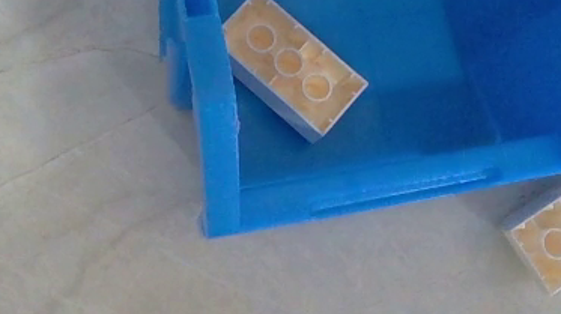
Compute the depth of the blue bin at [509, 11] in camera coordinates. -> 0.242 m.
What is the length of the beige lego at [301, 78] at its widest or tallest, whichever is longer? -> 0.064 m.
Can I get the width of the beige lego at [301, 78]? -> 0.035 m.
